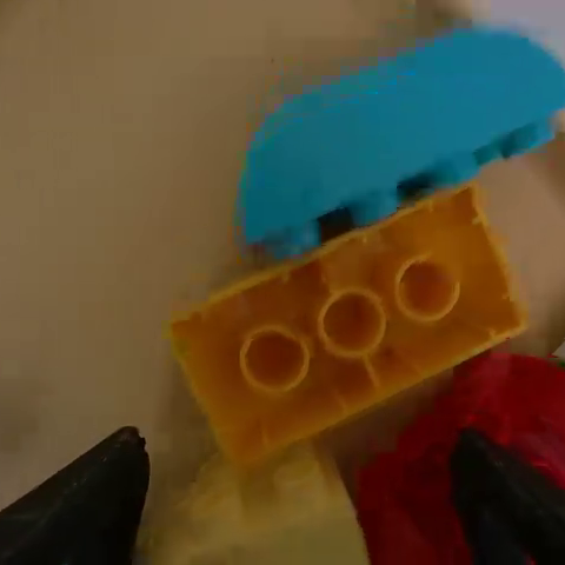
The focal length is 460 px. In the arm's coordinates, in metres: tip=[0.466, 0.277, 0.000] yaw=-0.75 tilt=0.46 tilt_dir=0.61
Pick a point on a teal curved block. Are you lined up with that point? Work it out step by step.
Teal curved block: at (413, 123)
Where the gripper would land: (296, 453)
Gap right in the picture ≈ 0.019 m
Gap up in the picture ≈ 0.063 m
Picture right, in the arm's axes = (cos(yaw), sin(yaw)) = (cos(-0.75), sin(-0.75)) = (0.732, -0.682)
Picture up, in the arm's axes = (-sin(yaw), cos(yaw)) = (0.682, 0.732)
Move = gap right × picture right + gap up × picture up = 0.019 × (0.732, -0.682) + 0.063 × (0.682, 0.732) = (0.057, 0.033) m
New position = tip + move = (0.466, 0.277) + (0.057, 0.033) = (0.523, 0.310) m
Distance to move = √(0.057² + 0.033²) = 0.066 m
Lined up (within 0.02 m)? 0.066 ≥ 0.02, so no
